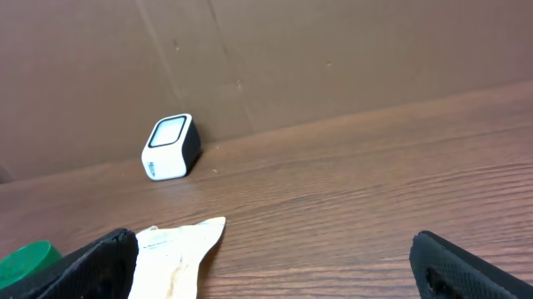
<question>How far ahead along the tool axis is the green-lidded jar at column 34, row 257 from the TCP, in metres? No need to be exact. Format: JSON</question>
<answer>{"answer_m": 0.15}</answer>
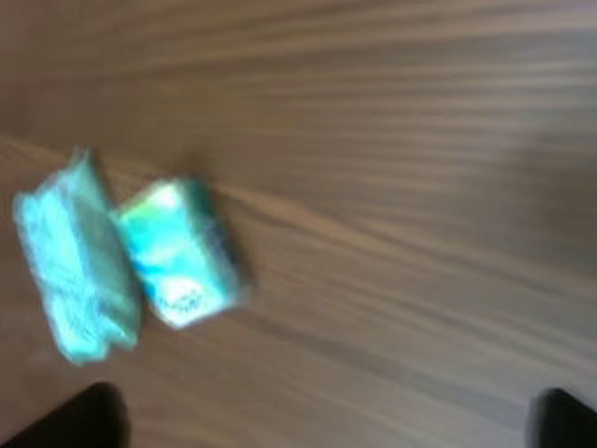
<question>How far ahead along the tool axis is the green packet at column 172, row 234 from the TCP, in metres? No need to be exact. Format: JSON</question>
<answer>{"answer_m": 0.21}</answer>
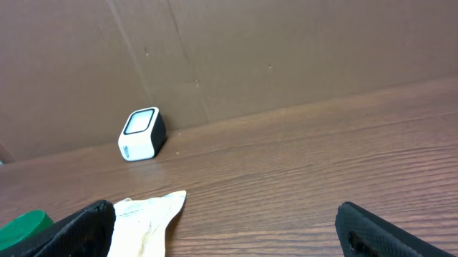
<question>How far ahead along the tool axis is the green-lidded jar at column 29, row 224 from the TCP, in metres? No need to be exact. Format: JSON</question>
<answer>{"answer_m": 0.14}</answer>
